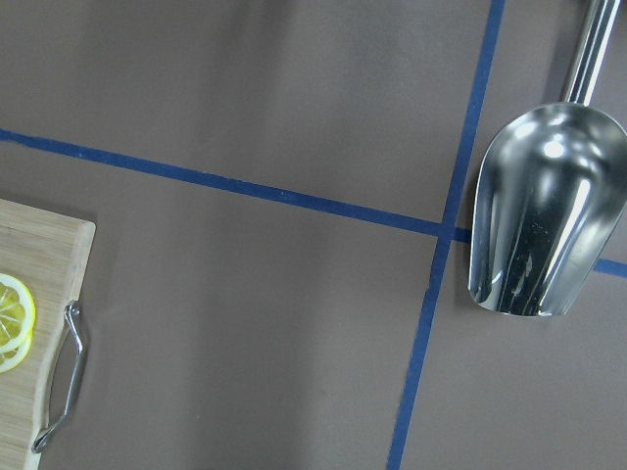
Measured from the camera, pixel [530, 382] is 0.331 m away.
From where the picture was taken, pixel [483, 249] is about 0.314 m away.
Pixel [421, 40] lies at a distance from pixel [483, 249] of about 0.161 m.
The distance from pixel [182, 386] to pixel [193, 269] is 0.090 m.
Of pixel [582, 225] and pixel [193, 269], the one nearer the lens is pixel [582, 225].
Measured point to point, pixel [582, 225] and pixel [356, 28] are 0.213 m apart.
